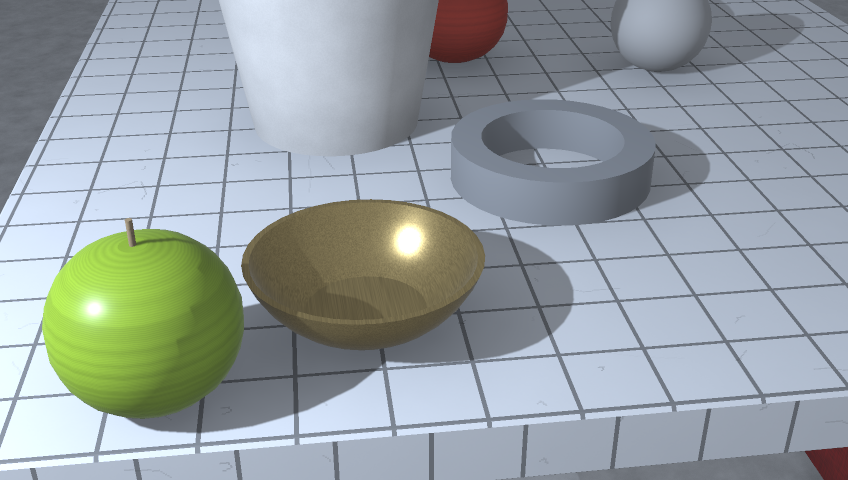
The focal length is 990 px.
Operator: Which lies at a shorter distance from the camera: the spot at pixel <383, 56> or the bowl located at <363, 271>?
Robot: The bowl located at <363, 271> is nearer.
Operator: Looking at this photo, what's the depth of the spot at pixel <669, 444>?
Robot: It's roughly 15.0 in from the lens.
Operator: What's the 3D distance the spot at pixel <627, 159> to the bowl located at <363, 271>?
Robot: It's about 6.0 in.
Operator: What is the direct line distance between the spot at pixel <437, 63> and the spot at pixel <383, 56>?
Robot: Roughly 6.6 in.
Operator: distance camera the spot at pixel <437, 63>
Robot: About 27.5 in.
